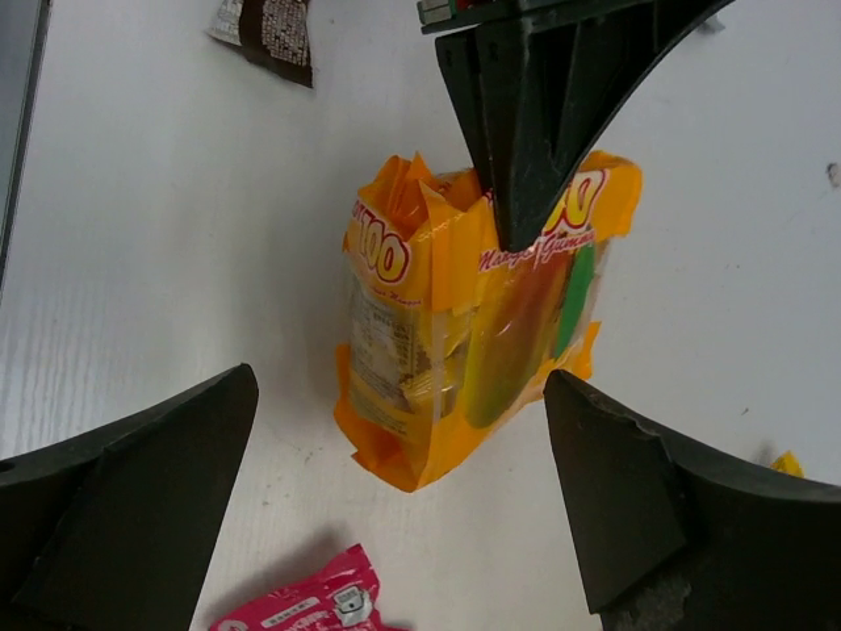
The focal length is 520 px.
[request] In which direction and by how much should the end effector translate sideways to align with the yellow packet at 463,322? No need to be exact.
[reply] 22 mm to the right
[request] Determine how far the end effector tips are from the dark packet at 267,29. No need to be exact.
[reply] around 220 mm
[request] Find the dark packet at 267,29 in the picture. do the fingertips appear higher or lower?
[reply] lower
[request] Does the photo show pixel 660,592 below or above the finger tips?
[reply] below
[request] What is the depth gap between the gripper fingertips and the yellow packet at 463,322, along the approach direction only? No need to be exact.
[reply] around 41 mm
